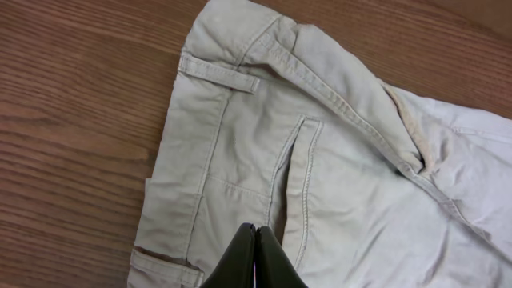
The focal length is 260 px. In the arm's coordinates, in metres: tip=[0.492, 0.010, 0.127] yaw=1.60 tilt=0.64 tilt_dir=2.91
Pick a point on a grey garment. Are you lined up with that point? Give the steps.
Grey garment: at (308, 151)
Going straight down, the gripper lands at: (230, 212)
Gap right in the image ≈ 0.053 m
Gap up in the image ≈ 0.043 m
Image right, in the arm's axes = (cos(yaw), sin(yaw)) = (cos(1.60), sin(1.60)) = (-0.029, 1.000)
Image up, in the arm's axes = (-sin(yaw), cos(yaw)) = (-1.000, -0.029)
Move = gap right × image right + gap up × image up = 0.053 × (-0.029, 1.000) + 0.043 × (-1.000, -0.029) = (-0.045, 0.052) m
Goal = tip + move = (0.492, 0.010) + (-0.045, 0.052) = (0.447, 0.062) m
Distance to move = √((-0.045)² + 0.052²) = 0.069 m
Lined up (within 0.02 m)? 0.069 ≥ 0.02, so no
